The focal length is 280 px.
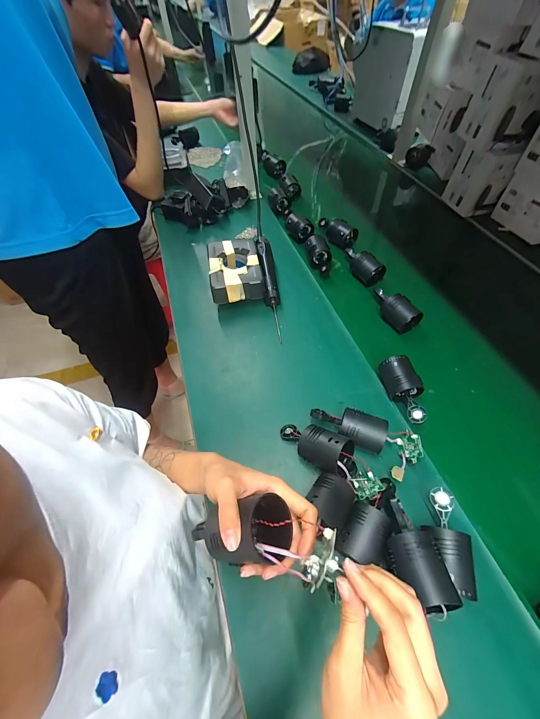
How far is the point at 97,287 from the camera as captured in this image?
703mm

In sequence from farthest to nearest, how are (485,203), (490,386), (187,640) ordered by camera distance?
(485,203), (490,386), (187,640)

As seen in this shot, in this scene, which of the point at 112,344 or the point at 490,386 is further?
the point at 112,344

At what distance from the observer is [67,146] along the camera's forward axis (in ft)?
1.37

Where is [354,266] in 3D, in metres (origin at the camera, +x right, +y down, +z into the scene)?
(0.201, -0.222, 0.676)

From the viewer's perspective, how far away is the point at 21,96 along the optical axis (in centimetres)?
36.2

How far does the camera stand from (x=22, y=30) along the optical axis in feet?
1.11

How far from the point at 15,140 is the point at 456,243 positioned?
3.449 ft

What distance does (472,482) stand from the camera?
540 millimetres

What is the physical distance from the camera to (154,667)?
198 millimetres

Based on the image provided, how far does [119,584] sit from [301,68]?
9.581 ft

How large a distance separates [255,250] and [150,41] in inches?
23.27

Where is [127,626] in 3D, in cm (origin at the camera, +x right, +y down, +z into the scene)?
(-10.0, 18.8, 19.9)

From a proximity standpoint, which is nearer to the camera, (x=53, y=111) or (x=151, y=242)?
(x=53, y=111)

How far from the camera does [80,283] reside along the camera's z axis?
579mm

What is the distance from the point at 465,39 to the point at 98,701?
1.31 m

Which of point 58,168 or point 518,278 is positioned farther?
point 518,278

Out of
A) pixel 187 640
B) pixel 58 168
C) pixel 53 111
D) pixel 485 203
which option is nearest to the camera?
pixel 187 640

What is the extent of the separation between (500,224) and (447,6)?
596 mm

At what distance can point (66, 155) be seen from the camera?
42.6 centimetres

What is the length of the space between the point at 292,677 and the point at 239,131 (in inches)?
61.29

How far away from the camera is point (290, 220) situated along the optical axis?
78.0 centimetres

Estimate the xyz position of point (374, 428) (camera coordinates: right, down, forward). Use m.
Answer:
(0.156, 0.104, 0.423)
